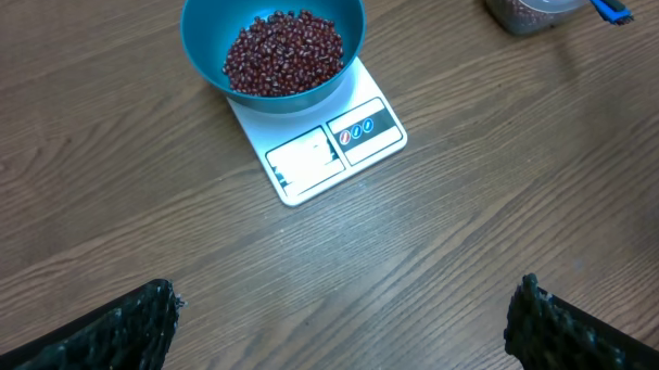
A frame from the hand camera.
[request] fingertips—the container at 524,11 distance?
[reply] That's about 427 mm.
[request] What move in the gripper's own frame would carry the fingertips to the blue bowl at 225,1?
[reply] Move the gripper 126 mm left, 74 mm up and 327 mm forward.
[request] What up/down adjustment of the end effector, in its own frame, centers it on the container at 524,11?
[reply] In the end effector's frame, the vertical correction needed to align with the container at 524,11 is 65 mm up.
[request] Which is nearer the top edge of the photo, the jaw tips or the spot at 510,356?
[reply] The jaw tips are closer to the top edge than the spot at 510,356.
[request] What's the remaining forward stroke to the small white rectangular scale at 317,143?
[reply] Estimated 279 mm.
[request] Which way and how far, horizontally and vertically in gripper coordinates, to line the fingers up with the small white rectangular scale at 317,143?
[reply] To line the gripper up with the small white rectangular scale at 317,143 in its own frame, it should move 33 mm left and 62 mm down.
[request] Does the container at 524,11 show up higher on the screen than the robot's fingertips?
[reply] Yes.
